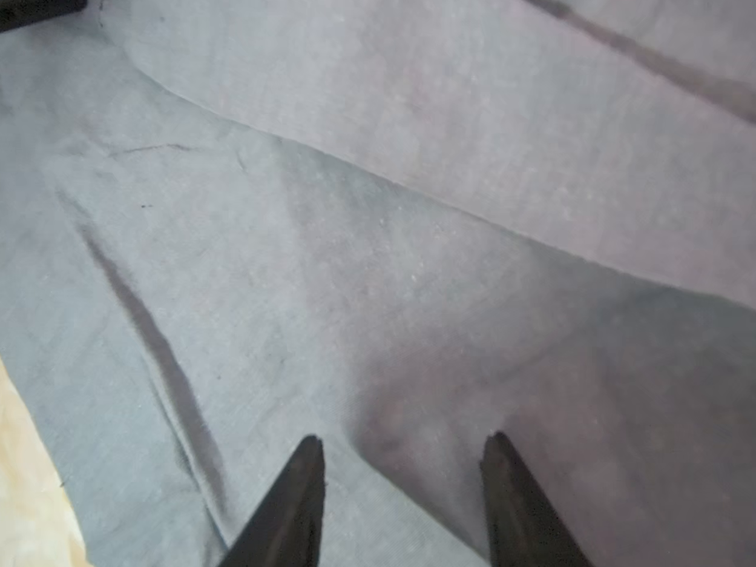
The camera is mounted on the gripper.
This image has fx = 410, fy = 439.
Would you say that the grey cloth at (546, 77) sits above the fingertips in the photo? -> Yes.
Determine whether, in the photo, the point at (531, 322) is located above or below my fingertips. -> Above.
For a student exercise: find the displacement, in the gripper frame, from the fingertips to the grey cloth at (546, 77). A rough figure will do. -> Right 39 mm / up 73 mm / forward 48 mm.
